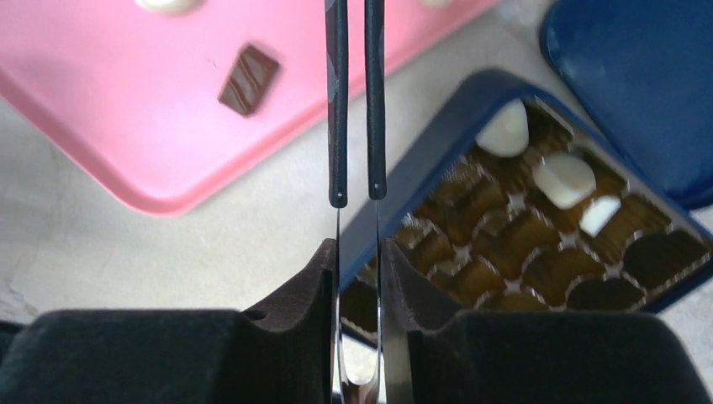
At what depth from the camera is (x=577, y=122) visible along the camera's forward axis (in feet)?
0.561

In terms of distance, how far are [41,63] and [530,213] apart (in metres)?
0.299

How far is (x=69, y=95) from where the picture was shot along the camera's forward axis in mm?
215

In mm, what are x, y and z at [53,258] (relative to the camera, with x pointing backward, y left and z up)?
(-279, 240, -39)

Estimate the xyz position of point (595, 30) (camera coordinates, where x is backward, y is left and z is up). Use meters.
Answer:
(-0.199, -0.128, 0.098)

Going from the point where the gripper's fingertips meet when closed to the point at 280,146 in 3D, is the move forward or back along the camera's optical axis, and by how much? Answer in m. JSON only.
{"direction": "forward", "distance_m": 0.070}

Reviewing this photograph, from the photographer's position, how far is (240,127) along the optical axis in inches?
8.88

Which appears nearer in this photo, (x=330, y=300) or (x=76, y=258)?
(x=330, y=300)

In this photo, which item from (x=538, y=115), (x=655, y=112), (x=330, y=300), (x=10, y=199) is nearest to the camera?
(x=330, y=300)

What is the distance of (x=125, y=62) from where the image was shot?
8.11 inches

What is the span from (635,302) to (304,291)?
0.250 metres

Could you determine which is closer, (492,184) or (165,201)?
(492,184)

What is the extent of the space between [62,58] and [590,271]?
13.45 inches

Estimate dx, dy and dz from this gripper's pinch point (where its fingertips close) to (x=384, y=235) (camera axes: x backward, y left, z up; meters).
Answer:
(-0.053, -0.013, 0.000)

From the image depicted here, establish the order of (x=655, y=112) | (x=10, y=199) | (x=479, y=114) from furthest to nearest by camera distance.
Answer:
1. (x=10, y=199)
2. (x=655, y=112)
3. (x=479, y=114)

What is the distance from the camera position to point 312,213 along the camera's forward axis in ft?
0.854

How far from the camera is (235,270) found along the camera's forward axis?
0.286 metres

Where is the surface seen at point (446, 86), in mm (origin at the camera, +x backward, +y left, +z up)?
(-217, -50, 72)

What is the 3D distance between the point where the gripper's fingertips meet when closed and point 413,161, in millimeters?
87

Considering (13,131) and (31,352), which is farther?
(13,131)

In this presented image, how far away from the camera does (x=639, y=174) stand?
183 mm

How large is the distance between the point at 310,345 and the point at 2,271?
0.351m

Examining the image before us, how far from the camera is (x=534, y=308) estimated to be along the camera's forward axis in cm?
24.2

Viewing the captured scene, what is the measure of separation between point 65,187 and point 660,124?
39.4 cm

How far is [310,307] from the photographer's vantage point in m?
0.078

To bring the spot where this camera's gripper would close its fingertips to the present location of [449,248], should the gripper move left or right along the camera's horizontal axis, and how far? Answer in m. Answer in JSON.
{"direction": "right", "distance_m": 0.056}

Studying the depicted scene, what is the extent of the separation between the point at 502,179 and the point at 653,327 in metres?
0.176
